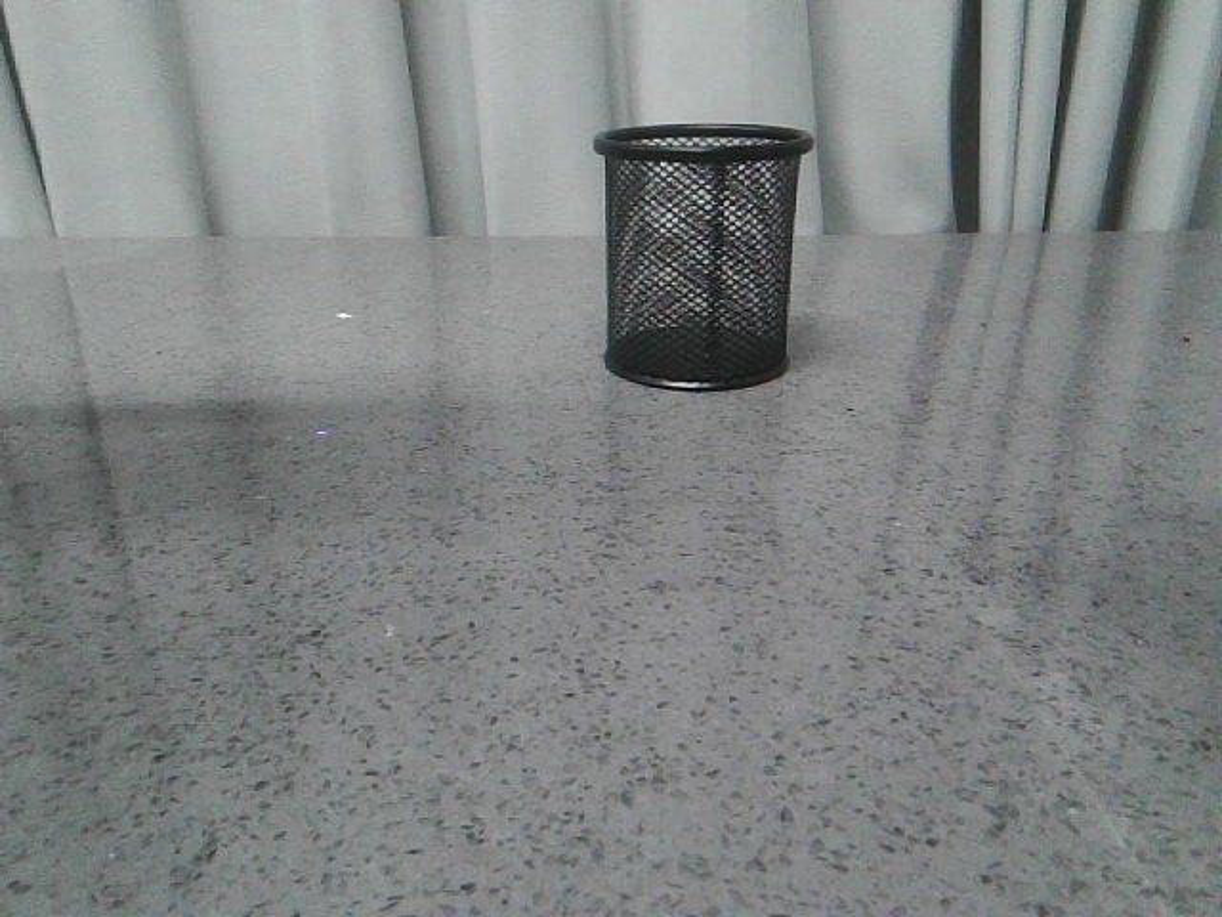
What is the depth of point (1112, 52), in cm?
64.9
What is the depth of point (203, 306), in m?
0.69
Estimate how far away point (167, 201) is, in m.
0.66
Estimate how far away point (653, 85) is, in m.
0.65
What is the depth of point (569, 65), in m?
0.63
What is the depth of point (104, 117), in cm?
63.8
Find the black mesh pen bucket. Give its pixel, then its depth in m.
(709, 310), 0.371 m
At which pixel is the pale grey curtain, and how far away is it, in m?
(119, 117), 0.637 m
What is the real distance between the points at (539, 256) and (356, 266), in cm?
13.2
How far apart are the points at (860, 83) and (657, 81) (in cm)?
15.1
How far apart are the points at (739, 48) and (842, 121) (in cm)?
11.6
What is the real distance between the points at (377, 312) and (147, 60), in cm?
21.9
